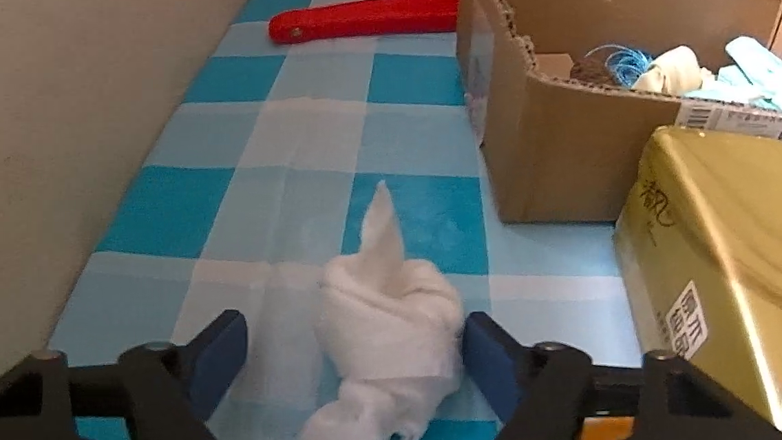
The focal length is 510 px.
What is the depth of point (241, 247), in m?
0.199
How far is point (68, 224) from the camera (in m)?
0.187
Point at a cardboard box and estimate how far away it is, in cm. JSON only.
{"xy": [562, 145], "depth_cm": 16.5}
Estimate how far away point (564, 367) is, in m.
0.088
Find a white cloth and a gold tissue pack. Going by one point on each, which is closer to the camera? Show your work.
White cloth: at (390, 313), depth: about 13.2 cm
Gold tissue pack: at (761, 266), depth: about 10.0 cm
Depths: 10.0 < 13.2
Closer to the camera: gold tissue pack
